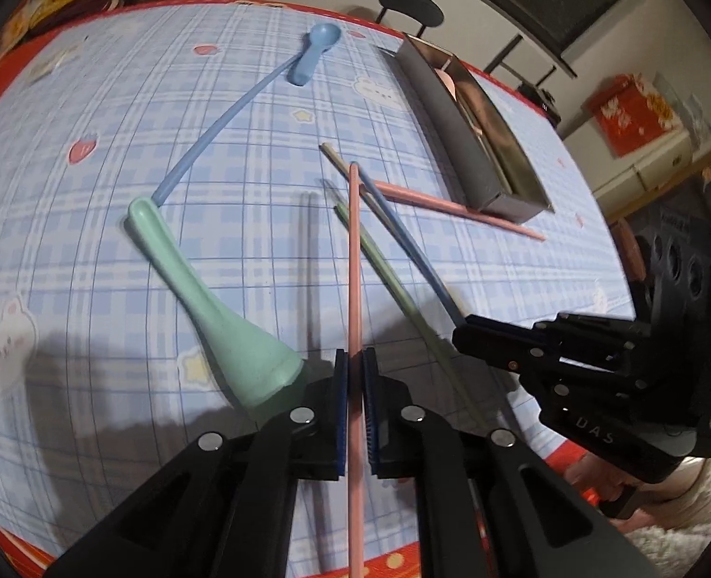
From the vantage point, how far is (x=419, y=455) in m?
0.067

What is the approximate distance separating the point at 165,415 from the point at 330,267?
117 mm

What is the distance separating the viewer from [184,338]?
12.0cm

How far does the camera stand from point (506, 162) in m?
0.273

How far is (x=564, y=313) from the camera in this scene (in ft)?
0.498

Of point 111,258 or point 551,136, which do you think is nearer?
point 111,258

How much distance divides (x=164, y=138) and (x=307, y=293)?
0.146m

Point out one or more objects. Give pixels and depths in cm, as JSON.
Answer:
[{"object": "blue spoon", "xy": [317, 50], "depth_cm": 21.2}, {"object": "light blue chopstick", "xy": [210, 131], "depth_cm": 15.6}, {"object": "green spoon", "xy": [202, 301], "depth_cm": 12.3}, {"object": "pink chopstick", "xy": [354, 267], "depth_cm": 13.9}]

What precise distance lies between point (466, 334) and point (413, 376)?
0.039 metres

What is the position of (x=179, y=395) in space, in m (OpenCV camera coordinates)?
(-0.081, 0.049, 0.110)

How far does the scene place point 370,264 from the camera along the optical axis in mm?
174

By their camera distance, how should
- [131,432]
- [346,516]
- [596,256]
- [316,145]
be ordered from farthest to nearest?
[596,256]
[316,145]
[346,516]
[131,432]

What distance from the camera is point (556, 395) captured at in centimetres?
9.2

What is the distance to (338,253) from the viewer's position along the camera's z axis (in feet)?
0.550

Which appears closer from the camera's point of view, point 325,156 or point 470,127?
point 325,156

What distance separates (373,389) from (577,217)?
1.572ft

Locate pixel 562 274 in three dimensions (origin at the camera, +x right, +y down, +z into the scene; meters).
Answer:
(0.241, -0.016, 0.276)

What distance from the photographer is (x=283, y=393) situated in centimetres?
11.6
